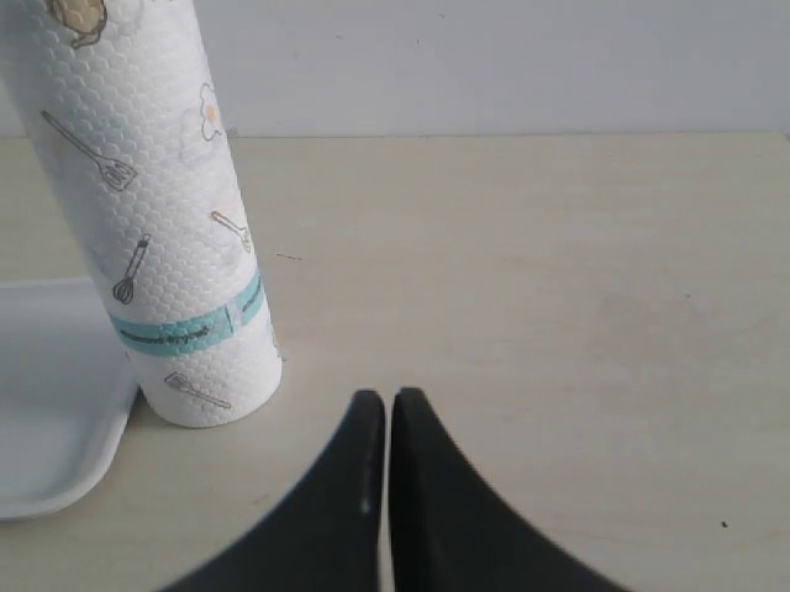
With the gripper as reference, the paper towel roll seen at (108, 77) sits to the left.
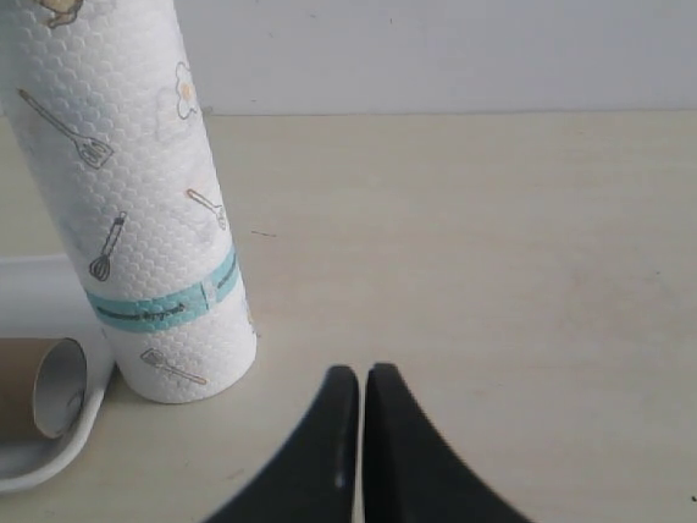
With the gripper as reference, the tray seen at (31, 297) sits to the left.
